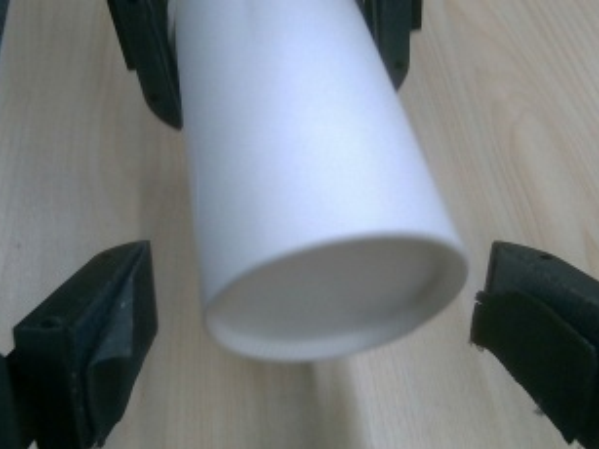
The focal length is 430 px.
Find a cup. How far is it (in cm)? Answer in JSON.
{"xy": [324, 196], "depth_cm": 7.7}
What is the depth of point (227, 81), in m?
0.095
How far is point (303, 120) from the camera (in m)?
0.084
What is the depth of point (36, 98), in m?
0.187
